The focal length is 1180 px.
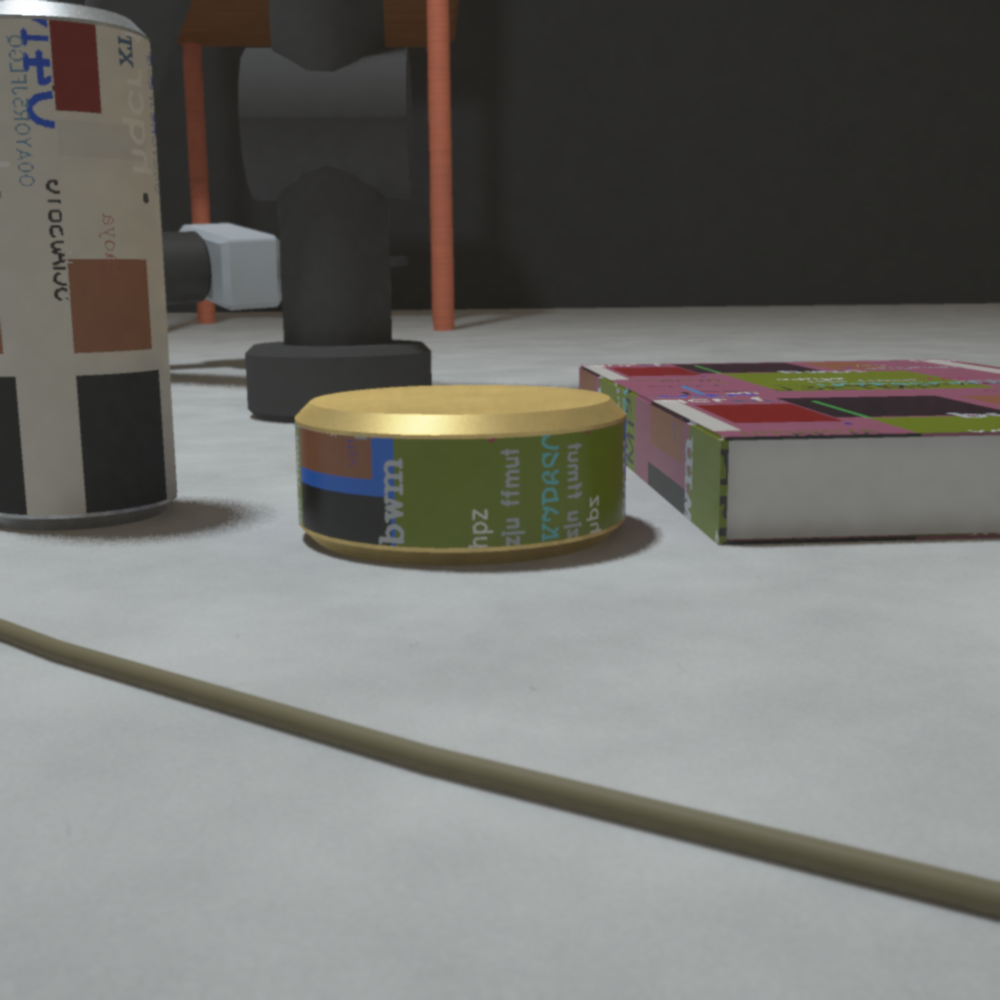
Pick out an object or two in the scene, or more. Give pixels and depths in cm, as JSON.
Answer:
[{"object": "book", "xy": [815, 446], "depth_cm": 28.9}]

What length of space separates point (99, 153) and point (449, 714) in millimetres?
196

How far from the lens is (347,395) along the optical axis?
0.314 m

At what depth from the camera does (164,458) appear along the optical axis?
32.9 centimetres

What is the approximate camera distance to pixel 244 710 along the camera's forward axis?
0.177 meters

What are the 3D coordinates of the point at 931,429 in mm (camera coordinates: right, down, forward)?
(108, -18, 295)

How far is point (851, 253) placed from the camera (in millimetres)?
2676

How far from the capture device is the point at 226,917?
0.122 metres

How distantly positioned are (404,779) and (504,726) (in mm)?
23

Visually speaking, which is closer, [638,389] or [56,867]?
[56,867]

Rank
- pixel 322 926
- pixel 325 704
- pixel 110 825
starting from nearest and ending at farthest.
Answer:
1. pixel 322 926
2. pixel 110 825
3. pixel 325 704

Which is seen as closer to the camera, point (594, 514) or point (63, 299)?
point (594, 514)

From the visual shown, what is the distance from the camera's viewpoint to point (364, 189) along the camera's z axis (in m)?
0.548

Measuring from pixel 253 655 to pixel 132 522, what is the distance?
0.132 metres

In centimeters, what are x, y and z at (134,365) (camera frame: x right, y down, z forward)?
(-9.8, -3.6, 31.5)

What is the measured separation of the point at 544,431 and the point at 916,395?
0.168 metres

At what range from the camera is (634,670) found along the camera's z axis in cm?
19.8

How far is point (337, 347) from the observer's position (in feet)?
1.785
